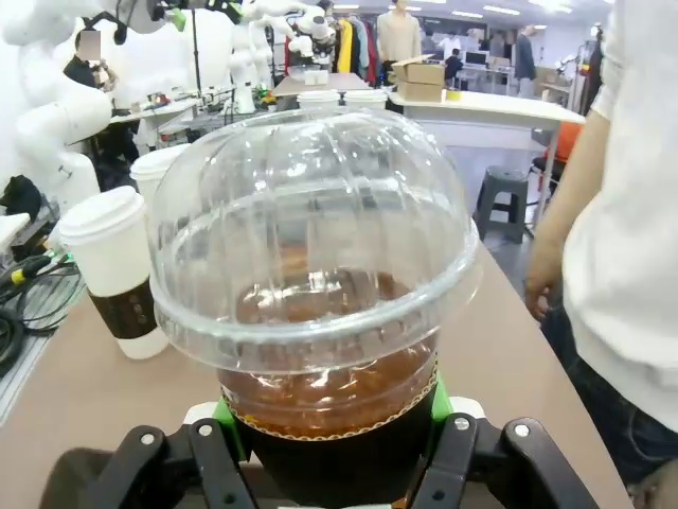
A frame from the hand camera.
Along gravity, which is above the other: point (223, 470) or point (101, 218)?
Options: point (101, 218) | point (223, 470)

point (223, 470)

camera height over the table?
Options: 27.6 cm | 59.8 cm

27.6 cm

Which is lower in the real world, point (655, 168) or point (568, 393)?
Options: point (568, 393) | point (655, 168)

point (568, 393)

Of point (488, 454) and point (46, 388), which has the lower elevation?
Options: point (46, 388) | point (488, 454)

point (46, 388)

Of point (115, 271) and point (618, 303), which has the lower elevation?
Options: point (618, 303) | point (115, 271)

point (618, 303)

